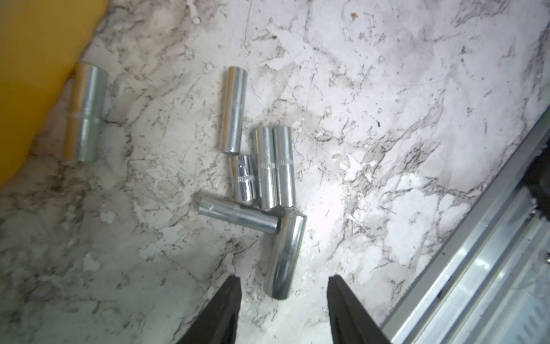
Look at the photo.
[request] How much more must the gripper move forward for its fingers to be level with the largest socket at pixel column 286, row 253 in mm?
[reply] 18 mm
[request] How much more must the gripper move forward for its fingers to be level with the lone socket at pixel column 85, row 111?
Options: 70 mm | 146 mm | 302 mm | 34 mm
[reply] 34 mm
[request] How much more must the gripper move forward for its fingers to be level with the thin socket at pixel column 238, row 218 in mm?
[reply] 25 mm
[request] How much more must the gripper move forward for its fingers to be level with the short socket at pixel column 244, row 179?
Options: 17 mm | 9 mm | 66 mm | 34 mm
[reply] 34 mm
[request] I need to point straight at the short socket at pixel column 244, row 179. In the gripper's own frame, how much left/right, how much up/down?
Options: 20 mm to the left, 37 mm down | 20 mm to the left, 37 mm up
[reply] 20 mm to the left, 37 mm up
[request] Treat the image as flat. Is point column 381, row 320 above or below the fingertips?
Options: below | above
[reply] below
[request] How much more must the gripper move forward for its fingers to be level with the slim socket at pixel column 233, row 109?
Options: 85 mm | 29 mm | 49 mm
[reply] 49 mm
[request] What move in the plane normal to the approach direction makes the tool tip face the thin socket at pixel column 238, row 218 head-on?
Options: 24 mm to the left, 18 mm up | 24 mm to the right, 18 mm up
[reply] 24 mm to the left, 18 mm up
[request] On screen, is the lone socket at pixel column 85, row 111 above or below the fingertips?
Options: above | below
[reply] above
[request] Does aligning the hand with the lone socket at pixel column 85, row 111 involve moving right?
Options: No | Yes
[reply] No
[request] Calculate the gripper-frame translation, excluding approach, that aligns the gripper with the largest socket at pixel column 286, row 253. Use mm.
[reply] 4 mm to the right, 0 mm up
